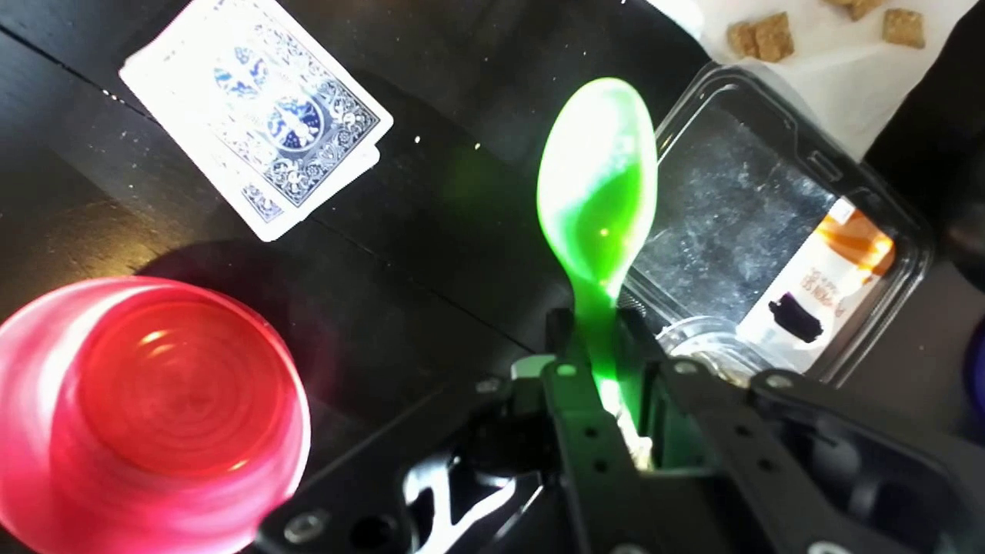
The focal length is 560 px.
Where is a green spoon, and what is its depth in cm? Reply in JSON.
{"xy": [596, 181], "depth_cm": 15.4}
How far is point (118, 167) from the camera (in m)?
0.240
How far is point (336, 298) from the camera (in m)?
0.266
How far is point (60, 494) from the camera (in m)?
0.232
